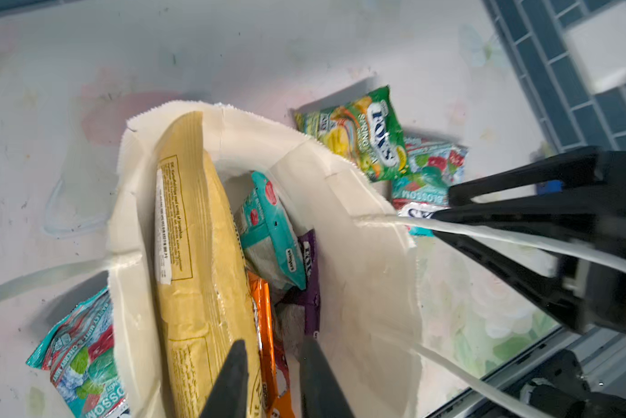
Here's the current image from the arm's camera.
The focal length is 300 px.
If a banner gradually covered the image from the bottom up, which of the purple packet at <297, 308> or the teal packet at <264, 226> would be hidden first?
The purple packet
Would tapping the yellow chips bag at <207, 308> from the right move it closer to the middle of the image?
No
